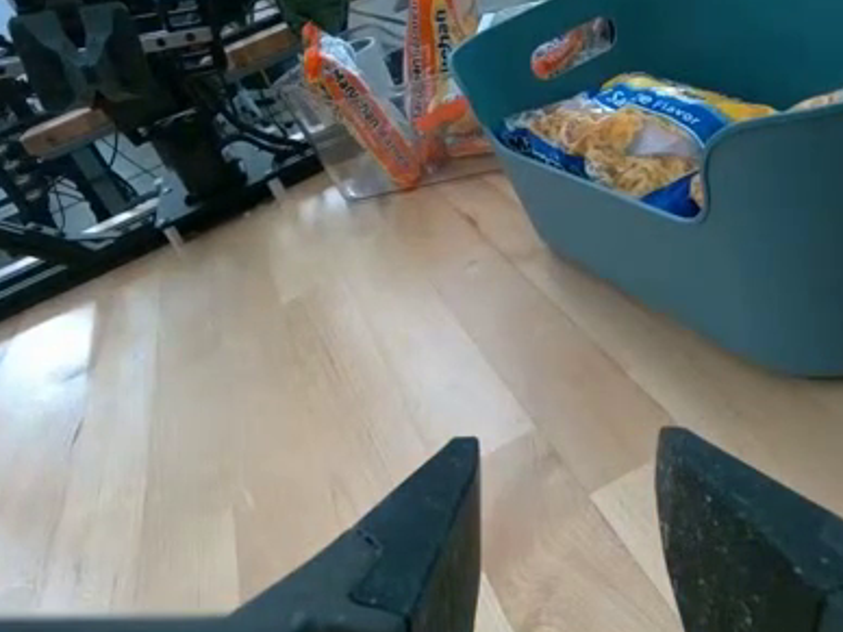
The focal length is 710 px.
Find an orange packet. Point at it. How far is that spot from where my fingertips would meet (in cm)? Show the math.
Where the fingertips would meet: at (564, 478), depth ≈ 10.9 cm
Orange packet: at (368, 114), depth ≈ 55.5 cm
Forward = object depth - fingertip depth = 55.5 - 10.9 = 44.6 cm
Right of the fingertips ≈ -11.2 cm
Down from the fingertips ≈ -21.1 cm
Distance = √(forward² + right² + down²) = √(44.6² + (-11.2)² + (-21.1)²) = 50.6 cm
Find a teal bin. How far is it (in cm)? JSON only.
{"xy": [815, 270], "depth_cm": 25.4}
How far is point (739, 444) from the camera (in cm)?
26.1
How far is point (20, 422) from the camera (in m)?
0.455
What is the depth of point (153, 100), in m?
0.557
